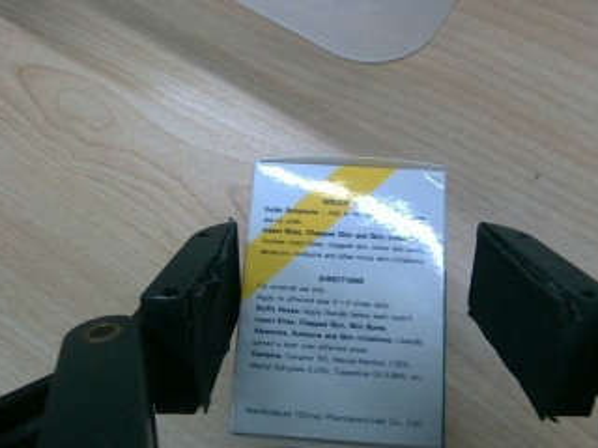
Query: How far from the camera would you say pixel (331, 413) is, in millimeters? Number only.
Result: 81
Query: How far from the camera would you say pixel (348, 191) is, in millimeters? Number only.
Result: 91
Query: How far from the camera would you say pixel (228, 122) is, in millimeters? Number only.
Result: 147
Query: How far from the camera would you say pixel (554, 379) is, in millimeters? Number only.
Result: 66
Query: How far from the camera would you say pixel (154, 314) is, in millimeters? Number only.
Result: 65
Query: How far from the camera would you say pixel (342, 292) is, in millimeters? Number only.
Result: 86
